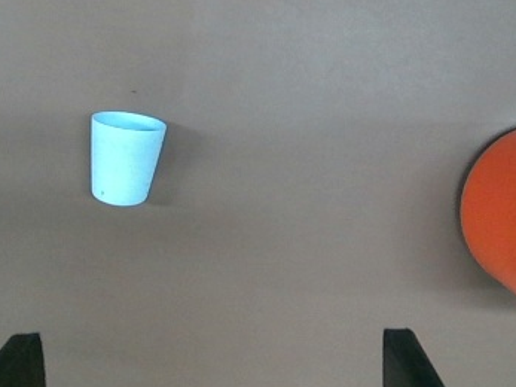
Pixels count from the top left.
Query: Where's the light-blue cup relative to you, gripper frame, all three ways? Don't use digits.
Result: left: four inches / up: zero inches / forward: sixteen inches
